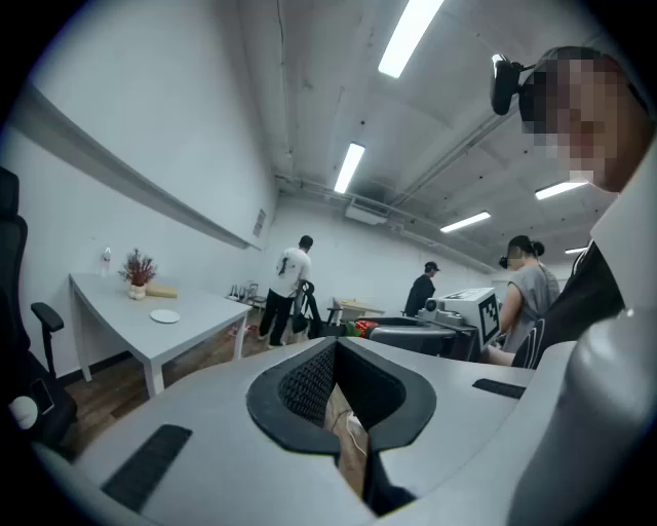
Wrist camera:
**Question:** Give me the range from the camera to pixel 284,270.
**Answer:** approximately 2.11 metres

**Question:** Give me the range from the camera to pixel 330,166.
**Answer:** approximately 2.75 metres

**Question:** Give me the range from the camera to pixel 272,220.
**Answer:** approximately 3.65 metres

